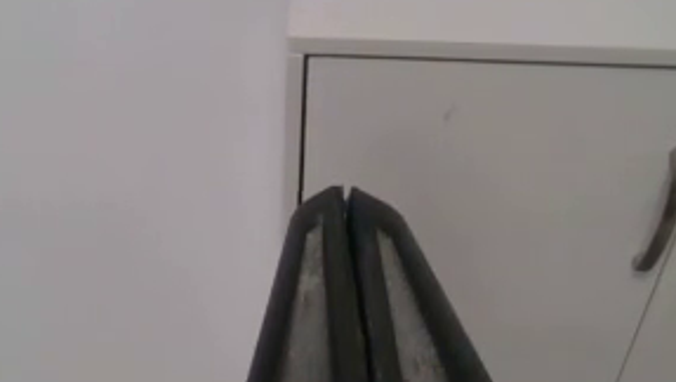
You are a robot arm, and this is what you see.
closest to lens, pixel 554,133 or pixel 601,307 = Pixel 554,133
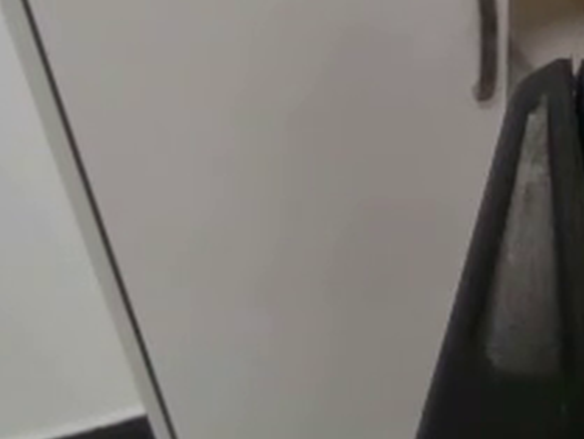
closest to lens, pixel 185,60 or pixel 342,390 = Pixel 185,60
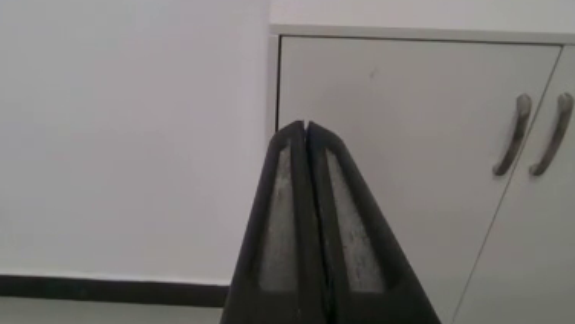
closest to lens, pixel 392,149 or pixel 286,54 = Pixel 286,54
